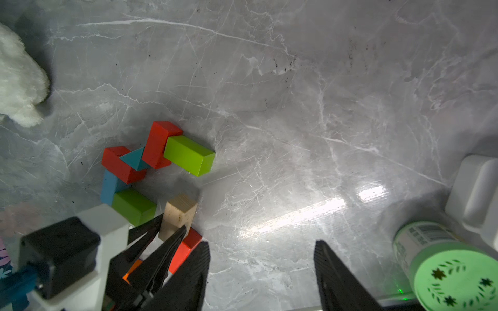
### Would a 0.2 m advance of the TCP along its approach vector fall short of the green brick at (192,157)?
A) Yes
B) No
B

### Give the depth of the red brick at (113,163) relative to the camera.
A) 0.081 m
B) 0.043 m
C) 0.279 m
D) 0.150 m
C

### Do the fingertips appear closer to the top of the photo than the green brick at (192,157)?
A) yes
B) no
B

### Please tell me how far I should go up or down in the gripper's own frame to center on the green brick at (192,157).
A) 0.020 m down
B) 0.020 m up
A

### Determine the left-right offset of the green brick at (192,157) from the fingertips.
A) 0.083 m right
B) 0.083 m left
B

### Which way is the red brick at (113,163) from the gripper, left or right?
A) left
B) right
A

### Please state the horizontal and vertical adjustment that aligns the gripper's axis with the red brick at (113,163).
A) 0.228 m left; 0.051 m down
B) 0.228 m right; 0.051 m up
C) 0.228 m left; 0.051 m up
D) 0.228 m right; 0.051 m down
A

